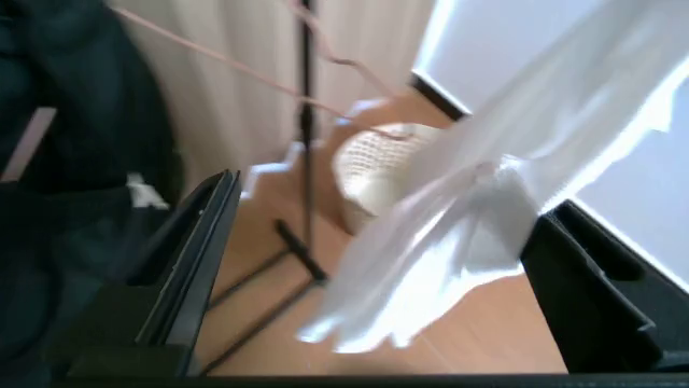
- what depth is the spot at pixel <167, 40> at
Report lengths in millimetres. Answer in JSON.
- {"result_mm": 741}
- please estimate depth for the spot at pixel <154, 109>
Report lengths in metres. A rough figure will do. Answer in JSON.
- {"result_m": 0.52}
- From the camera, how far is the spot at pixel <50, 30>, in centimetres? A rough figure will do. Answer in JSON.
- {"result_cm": 33}
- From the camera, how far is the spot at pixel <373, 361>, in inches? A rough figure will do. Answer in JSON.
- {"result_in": 44}
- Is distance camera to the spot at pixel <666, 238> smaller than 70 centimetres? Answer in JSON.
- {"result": false}
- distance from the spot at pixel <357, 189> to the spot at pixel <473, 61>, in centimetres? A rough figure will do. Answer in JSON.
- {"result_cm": 67}
